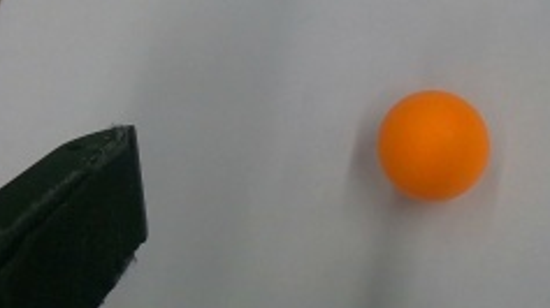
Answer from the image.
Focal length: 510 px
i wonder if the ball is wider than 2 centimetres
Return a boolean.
True
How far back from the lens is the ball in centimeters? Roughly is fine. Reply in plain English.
17 centimetres, roughly.
